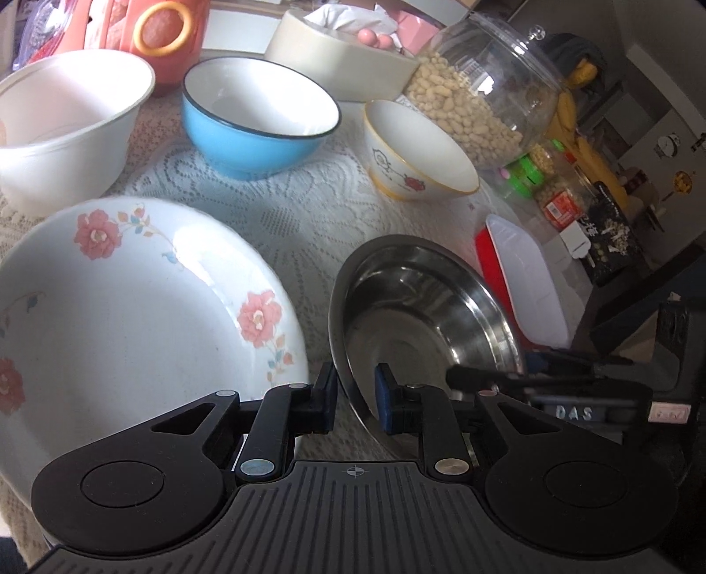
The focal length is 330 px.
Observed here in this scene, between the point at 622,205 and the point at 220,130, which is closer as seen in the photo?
the point at 220,130

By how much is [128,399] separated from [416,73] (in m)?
0.572

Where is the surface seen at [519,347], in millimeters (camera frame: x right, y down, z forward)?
(128, 43, 231)

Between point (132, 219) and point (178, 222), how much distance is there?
0.098 feet

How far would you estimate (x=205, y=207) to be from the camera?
0.229m

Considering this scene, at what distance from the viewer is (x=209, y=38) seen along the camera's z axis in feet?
3.426

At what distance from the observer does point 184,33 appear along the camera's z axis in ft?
0.680

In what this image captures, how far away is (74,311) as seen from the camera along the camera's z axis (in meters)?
0.138

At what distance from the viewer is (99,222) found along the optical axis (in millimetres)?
147

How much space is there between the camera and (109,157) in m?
0.155

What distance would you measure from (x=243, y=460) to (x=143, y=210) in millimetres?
165

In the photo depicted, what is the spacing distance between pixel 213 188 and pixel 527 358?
0.958 feet

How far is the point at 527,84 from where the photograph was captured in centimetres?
41.0

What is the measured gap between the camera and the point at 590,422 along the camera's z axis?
137 millimetres

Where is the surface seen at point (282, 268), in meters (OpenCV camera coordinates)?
(-0.052, -0.017, 0.236)

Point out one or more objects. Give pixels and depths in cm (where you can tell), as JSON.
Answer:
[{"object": "round stainless steel bowl", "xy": [424, 305], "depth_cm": 24.5}, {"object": "big plain white bowl", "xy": [66, 119]}, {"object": "lace-covered bench", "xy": [283, 212]}]

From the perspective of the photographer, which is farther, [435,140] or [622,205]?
[622,205]
